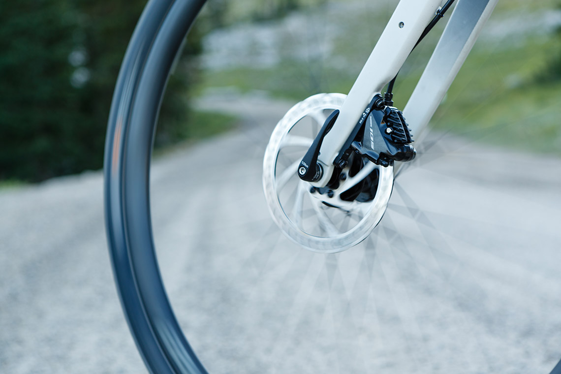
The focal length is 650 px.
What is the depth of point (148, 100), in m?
0.683
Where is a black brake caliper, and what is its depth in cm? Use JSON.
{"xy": [385, 137], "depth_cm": 61.1}
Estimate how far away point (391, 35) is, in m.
0.611
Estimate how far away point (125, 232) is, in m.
0.686
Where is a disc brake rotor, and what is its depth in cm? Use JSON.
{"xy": [326, 203], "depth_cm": 69.2}
